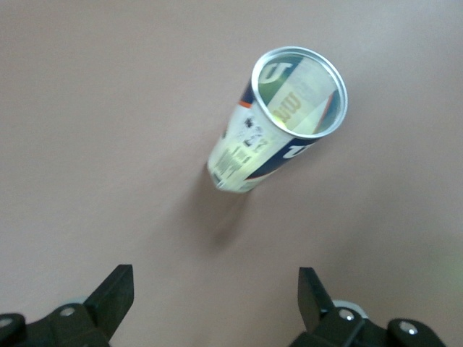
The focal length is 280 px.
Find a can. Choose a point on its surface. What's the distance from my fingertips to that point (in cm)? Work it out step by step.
Where the fingertips would meet: pixel (216, 282), depth ≈ 16.4 cm
Can: pixel (291, 105), depth ≈ 27.6 cm
Forward = object depth − fingertip depth = 27.6 − 16.4 = 11.2 cm
Right of the fingertips ≈ 6.8 cm
Down from the fingertips ≈ -13.3 cm
Straight-line distance = √(forward² + right² + down²) = √(11.2² + 6.8² + (-13.3)²) = 18.7 cm
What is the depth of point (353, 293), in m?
0.395
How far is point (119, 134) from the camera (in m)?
0.367
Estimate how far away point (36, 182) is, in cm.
32.6
